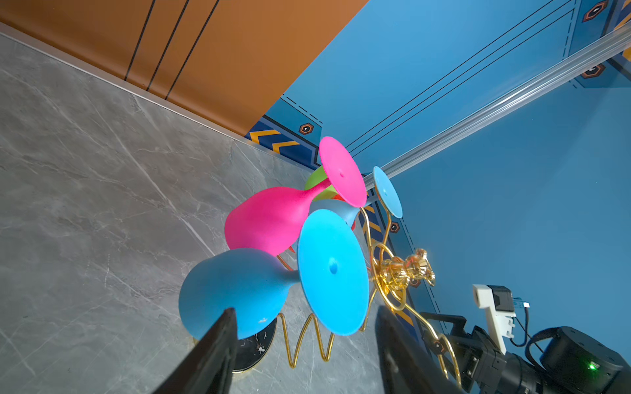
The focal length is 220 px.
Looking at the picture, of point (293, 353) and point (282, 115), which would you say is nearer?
point (293, 353)

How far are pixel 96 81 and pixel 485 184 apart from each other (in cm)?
103.3

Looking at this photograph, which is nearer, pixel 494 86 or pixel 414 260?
pixel 414 260

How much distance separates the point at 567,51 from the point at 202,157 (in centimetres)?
101.1

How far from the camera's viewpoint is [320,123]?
669 mm

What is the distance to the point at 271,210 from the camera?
0.837 feet

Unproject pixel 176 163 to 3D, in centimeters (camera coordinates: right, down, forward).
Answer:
(-25.6, -5.4, 43.3)

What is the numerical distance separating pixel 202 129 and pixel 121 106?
14.8 cm

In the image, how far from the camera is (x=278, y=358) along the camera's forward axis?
1.380ft

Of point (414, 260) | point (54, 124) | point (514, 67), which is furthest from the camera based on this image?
point (514, 67)

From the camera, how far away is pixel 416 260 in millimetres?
216

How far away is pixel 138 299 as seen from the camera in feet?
1.007

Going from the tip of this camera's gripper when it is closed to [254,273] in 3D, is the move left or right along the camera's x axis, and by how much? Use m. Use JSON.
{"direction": "left", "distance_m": 0.044}

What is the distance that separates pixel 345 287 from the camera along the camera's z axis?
0.152 m

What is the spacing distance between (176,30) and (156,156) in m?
0.214

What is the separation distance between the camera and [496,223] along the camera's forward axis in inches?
27.37

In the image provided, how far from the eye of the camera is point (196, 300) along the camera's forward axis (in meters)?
0.198

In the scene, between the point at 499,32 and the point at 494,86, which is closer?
the point at 499,32

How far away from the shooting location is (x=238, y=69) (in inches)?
18.75

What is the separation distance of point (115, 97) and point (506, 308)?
738 mm

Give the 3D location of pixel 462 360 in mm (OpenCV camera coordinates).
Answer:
(234, 236, 333)

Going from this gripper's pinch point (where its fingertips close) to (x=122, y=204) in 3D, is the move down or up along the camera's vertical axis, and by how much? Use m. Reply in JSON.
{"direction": "up", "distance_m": 0.035}

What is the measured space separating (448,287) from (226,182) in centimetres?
77.1

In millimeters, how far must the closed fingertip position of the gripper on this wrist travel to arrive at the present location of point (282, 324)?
399

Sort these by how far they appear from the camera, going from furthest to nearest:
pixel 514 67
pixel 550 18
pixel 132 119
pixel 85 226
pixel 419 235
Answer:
pixel 419 235, pixel 514 67, pixel 550 18, pixel 132 119, pixel 85 226

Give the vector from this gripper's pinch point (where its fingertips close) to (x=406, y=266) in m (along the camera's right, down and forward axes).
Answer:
(0.100, 0.018, 0.128)

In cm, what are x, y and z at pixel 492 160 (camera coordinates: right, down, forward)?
(61.5, -10.1, 73.6)
